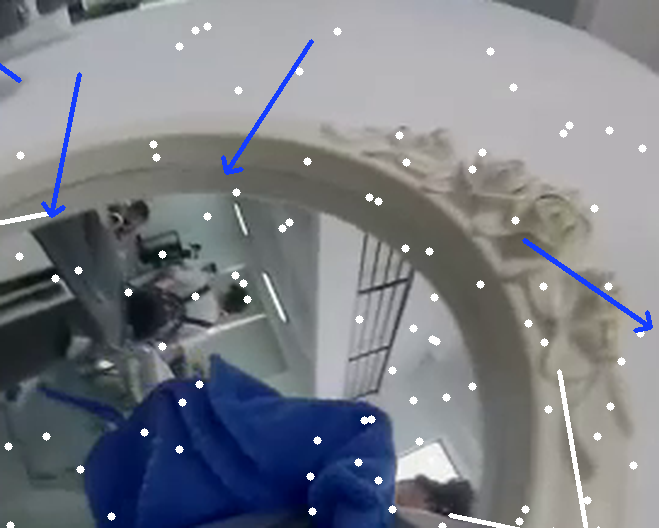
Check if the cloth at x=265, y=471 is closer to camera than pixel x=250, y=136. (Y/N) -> Y.
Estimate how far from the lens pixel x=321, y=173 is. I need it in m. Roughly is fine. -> 0.30
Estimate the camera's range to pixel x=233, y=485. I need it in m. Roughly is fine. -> 0.09
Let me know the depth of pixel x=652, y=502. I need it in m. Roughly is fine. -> 0.10
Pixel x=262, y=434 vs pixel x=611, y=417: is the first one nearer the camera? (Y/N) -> Y.
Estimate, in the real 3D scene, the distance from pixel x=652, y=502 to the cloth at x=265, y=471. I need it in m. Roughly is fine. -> 0.16
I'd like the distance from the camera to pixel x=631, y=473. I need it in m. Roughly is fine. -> 0.11
